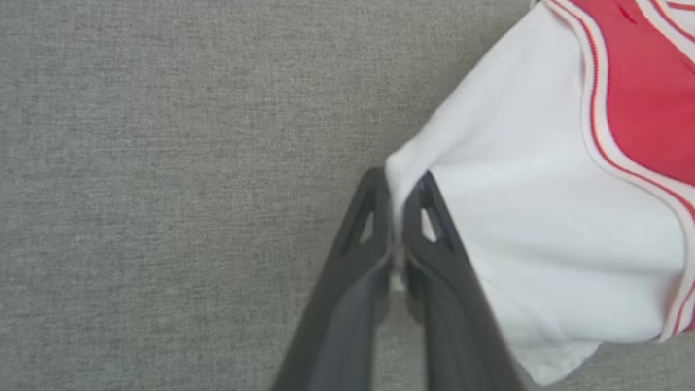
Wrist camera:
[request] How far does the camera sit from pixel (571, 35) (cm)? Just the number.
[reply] 16.3
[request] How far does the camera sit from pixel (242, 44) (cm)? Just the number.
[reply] 18.6
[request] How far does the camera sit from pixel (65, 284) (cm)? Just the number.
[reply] 16.1
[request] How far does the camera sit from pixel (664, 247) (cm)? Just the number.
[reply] 14.6
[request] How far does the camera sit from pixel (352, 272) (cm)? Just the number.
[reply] 7.8
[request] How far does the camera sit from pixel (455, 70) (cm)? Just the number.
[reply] 20.1
